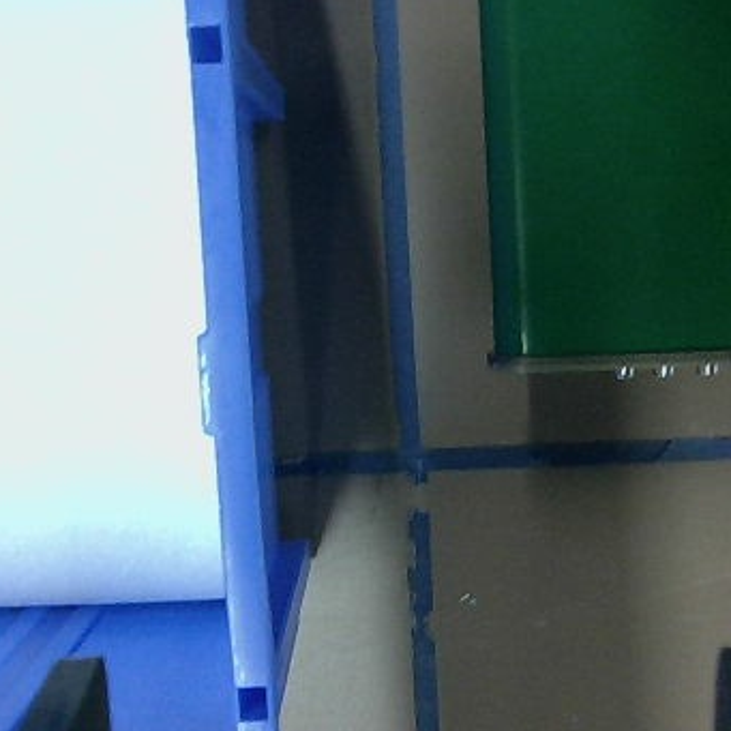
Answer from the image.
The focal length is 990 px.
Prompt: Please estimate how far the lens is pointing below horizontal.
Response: approximately 81°

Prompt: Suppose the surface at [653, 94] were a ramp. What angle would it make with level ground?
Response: approximately 1°

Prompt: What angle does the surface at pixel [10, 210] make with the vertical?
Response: approximately 89°

